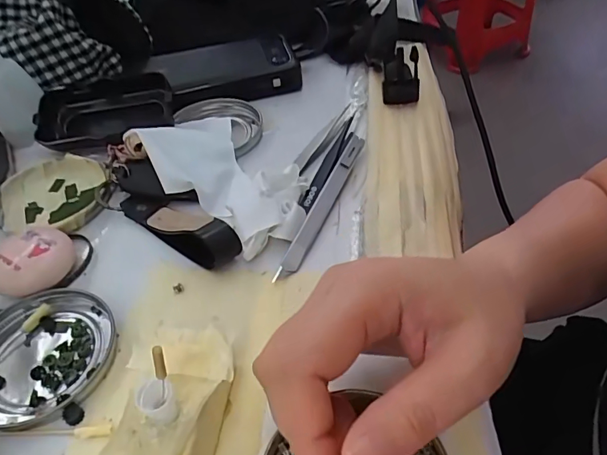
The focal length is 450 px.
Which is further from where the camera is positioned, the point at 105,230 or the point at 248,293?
the point at 105,230

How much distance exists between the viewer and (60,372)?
0.241 metres

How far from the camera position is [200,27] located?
21.34 inches

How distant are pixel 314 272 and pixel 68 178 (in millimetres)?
216

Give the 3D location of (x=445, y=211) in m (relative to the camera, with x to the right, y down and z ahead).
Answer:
(0.095, -0.011, 0.302)

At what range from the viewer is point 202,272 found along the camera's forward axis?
280 mm

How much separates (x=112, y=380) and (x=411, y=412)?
0.541ft

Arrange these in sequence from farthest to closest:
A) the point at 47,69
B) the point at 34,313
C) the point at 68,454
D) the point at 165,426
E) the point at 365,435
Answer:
the point at 47,69
the point at 34,313
the point at 68,454
the point at 165,426
the point at 365,435

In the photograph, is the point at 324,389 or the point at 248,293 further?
the point at 248,293

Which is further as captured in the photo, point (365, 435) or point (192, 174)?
point (192, 174)

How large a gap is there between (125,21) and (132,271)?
277 millimetres

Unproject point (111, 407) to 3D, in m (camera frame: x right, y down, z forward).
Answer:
(-0.096, 0.090, 0.227)

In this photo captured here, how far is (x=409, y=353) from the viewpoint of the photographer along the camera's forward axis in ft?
0.541

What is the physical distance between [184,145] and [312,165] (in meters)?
0.097

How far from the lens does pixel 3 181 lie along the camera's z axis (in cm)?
34.7

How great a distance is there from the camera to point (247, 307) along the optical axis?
26.2 centimetres

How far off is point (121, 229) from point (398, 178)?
19.4cm

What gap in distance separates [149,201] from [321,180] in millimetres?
121

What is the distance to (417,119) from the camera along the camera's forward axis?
0.369 metres

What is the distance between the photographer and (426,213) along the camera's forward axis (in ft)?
0.978

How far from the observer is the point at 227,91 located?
0.401 metres

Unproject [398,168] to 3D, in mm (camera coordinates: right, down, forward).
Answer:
(69, -42, 326)

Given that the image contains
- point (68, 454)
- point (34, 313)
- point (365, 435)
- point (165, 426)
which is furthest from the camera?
point (34, 313)
